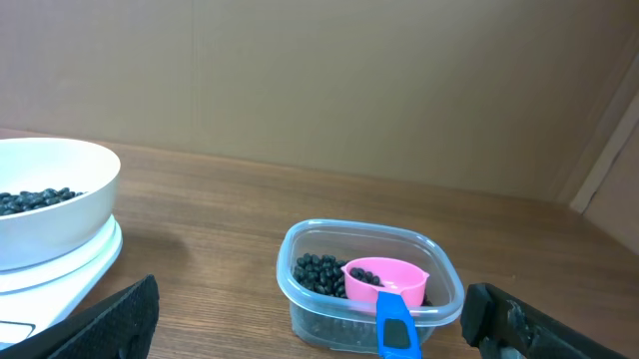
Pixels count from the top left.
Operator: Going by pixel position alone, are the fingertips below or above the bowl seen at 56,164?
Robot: Below
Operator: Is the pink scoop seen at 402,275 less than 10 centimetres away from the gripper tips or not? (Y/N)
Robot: N
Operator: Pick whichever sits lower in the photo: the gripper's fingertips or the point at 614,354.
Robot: The point at 614,354
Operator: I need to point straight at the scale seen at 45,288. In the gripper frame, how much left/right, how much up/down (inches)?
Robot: Left: 9.1 inches / down: 5.0 inches
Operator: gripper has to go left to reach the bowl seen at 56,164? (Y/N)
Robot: Y
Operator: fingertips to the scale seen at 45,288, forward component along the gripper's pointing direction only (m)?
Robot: ~0.136 metres
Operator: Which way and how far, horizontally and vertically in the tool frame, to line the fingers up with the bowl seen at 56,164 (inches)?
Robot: Left: 11.5 inches / down: 2.5 inches
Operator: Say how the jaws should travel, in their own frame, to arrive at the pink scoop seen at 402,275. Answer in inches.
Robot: Right: 3.3 inches / down: 5.7 inches / forward: 6.9 inches
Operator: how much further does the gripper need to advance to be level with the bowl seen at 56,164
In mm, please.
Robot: ~259 millimetres
